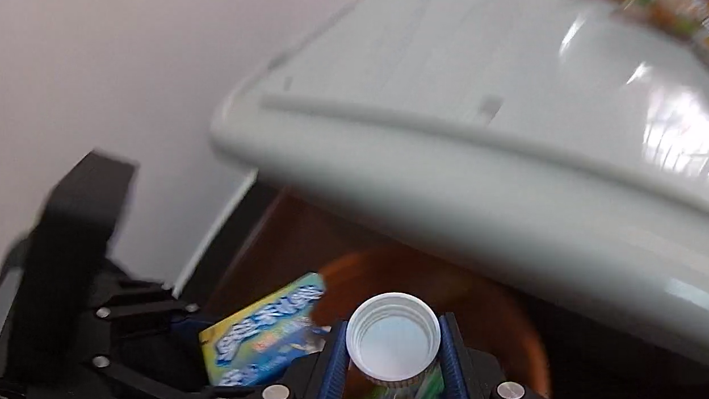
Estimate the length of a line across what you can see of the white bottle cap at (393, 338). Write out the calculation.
Actual size ≈ 3.2 cm
Opposite edges: (393, 292), (393, 386)
Size in pixels = 386 − 292 = 94 px
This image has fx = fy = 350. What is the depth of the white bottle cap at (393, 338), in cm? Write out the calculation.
Depth = focal length × actual size ÷ size in pixels = 350 × 3.2 ÷ 94 = 11.9 cm
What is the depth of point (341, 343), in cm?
10.7
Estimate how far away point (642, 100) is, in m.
0.18
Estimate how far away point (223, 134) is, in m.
0.31
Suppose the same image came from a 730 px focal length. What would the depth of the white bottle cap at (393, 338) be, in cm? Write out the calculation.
Depth = focal length × actual size ÷ size in pixels = 730 × 3.2 ÷ 94 = 24.9 cm
